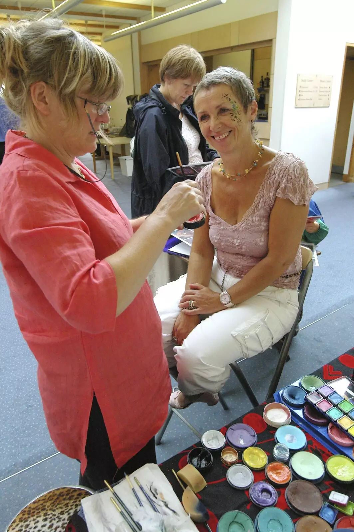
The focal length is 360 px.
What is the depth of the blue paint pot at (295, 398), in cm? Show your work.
Edge pixels: (281, 395), (306, 395)
Actual size ≈ 7.2 cm
Size in the image = 306 − 281 = 25 px
Distance = focal length × actual size ÷ size in the image = 360 × 7.2 ÷ 25 = 103.7 cm
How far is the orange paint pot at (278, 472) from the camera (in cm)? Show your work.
Edge pixels: (265, 473), (291, 474)
Actual size ≈ 6.2 cm
Size in the image = √((291 − 265)² + (474 − 473)²) = 26 px
Distance = focal length × actual size ÷ size in the image = 360 × 6.2 ÷ 26 = 85.8 cm
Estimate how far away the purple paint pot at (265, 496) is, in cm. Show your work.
Edge pixels: (248, 494), (277, 494)
Actual size ≈ 6.3 cm
Size in the image = 277 − 248 = 29 px
Distance = focal length × actual size ÷ size in the image = 360 × 6.3 ÷ 29 = 78.2 cm
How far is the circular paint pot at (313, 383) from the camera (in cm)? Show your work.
Edge pixels: (302, 388), (318, 377)
Actual size ≈ 5.9 cm
Size in the image = √((318 − 302)² + (388 − 377)²) = 19 px
Distance = focal length × actual size ÷ size in the image = 360 × 5.9 ÷ 19 = 111.8 cm
